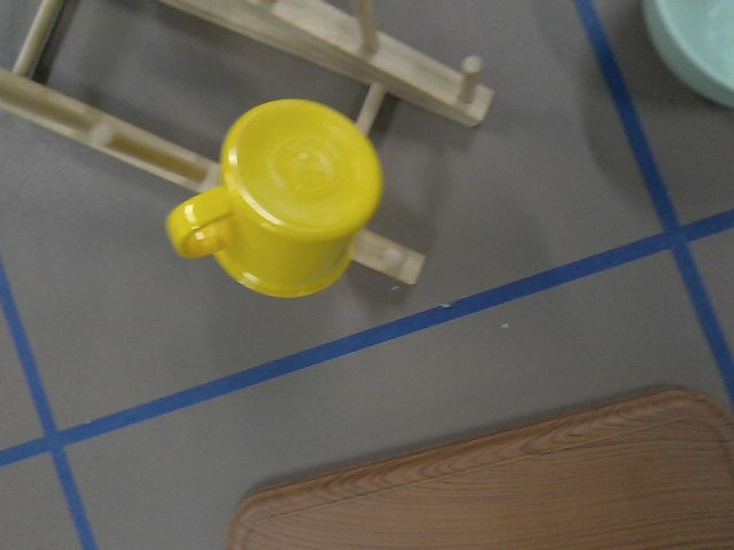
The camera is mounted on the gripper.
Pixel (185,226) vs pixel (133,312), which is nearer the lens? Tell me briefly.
The nearer to the camera, of pixel (185,226) and pixel (133,312), is pixel (185,226).

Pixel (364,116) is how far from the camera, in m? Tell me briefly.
Along the camera's viewing axis, pixel (364,116) is 0.310 m out.

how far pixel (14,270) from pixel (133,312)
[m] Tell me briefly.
The estimated distance from pixel (133,312) to pixel (14,270) is 0.086 m.

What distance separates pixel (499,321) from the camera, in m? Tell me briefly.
The distance between the lens and pixel (499,321) is 0.312 m.

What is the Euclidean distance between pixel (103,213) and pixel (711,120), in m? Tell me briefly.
The distance separating pixel (103,213) and pixel (711,120) is roughly 0.367 m.

